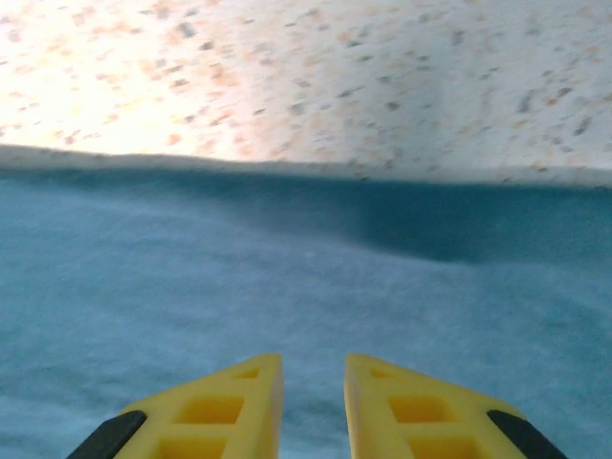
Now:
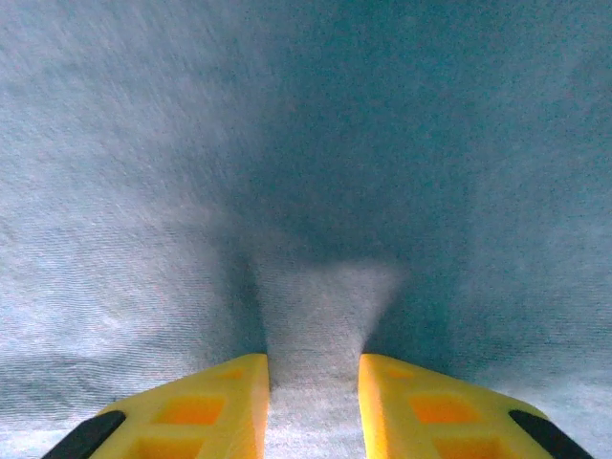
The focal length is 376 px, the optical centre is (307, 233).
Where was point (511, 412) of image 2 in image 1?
on the gripper
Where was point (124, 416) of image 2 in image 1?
on the gripper
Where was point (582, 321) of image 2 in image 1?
out of view
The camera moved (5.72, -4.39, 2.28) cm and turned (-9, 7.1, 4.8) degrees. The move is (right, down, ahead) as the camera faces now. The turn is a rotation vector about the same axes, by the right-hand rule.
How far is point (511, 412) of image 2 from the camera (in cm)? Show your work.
Same point in image 1: it moves with the camera, so can't triangulate
Estimated depth: about 6.2 cm
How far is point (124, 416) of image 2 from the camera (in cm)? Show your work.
Same point in image 1: it moves with the camera, so can't triangulate
Estimated depth: about 6.2 cm
